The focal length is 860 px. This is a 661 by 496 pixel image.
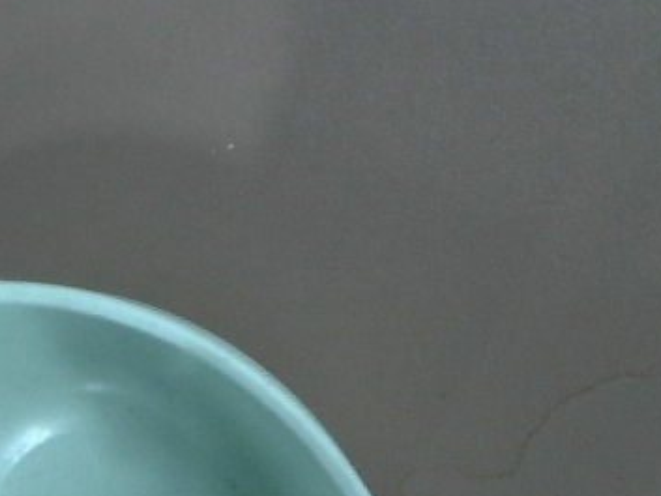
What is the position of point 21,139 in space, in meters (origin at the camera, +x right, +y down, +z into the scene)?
(-0.067, -0.023, 0.182)

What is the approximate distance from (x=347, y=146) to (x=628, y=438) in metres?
0.09

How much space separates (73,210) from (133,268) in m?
0.02

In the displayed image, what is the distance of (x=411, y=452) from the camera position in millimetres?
188

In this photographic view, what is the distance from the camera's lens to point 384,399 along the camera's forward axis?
18.7cm

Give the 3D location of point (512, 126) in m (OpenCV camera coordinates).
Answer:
(0.037, -0.025, 0.180)

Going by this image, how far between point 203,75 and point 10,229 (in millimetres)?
54

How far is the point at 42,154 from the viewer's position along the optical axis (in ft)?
0.60

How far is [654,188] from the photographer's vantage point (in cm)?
18.1

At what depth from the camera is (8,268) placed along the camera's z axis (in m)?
0.19

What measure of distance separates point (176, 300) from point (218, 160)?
0.104 feet

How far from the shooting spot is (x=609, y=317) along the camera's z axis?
0.18 m

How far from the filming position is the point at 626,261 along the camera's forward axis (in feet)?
0.60

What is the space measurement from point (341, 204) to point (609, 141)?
56 mm

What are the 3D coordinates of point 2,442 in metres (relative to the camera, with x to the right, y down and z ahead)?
(-0.066, 0.040, 0.173)

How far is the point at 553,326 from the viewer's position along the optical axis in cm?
18.5

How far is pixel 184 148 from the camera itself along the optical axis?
0.596 ft

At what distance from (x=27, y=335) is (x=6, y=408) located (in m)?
0.02
